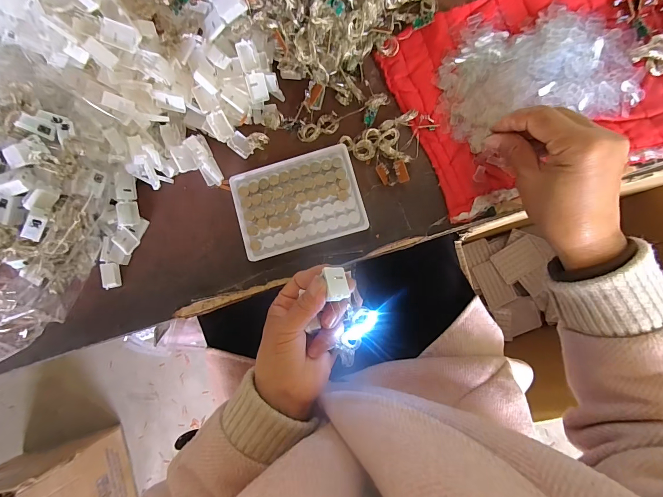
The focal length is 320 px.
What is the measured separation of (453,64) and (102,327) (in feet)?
1.564

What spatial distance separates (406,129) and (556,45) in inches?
6.32

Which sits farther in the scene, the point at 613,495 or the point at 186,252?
the point at 186,252

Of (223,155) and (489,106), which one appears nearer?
(489,106)

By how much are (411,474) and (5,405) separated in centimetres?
156.9

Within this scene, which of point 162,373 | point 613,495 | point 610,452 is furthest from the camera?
point 162,373

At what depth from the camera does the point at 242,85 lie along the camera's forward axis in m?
0.332

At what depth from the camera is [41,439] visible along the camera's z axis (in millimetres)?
1104

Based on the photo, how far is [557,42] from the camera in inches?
12.55

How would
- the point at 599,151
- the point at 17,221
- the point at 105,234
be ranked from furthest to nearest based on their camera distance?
1. the point at 105,234
2. the point at 17,221
3. the point at 599,151

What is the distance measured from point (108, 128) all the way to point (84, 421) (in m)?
1.228

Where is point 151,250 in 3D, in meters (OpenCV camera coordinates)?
(-0.201, 0.002, 0.360)

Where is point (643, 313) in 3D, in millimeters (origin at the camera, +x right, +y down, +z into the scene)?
(230, 48, 239)

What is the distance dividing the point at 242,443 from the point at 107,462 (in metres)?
1.019

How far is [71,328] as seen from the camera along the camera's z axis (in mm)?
366

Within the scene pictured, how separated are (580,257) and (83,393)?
1447mm

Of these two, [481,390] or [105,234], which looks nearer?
[105,234]

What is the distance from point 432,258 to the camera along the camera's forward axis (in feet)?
1.471

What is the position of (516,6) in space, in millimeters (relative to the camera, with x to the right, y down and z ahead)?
(195, -256, 342)

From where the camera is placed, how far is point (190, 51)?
31.6cm

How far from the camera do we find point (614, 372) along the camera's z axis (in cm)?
26.2

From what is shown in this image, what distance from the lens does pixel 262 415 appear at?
0.880 feet

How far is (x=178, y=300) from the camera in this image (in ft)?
1.152
